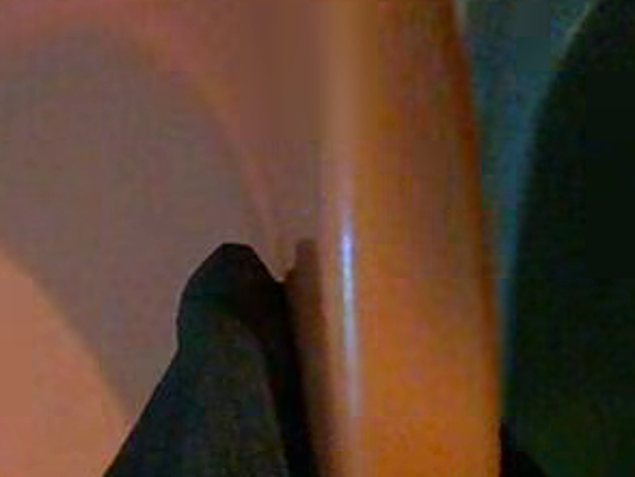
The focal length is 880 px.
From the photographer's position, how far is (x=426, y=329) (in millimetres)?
60

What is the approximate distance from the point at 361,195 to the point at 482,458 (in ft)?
0.066

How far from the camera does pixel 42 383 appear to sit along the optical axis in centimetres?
14.1

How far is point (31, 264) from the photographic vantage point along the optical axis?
0.466ft

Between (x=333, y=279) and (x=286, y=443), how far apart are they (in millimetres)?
14

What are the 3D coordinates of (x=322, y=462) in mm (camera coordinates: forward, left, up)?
(62, 0, -16)

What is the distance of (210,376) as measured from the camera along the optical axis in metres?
0.068

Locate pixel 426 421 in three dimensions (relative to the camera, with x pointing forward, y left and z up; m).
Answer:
(0.060, -0.007, -0.013)

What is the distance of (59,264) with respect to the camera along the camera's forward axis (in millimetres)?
137

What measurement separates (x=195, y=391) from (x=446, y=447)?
0.020 m

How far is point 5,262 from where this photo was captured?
0.478 ft

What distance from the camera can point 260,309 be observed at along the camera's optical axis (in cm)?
7.6

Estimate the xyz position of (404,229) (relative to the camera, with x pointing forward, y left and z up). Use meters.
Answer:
(0.060, -0.006, 0.001)

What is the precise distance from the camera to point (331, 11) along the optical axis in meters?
0.060

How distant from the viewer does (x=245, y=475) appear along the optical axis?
0.061 metres
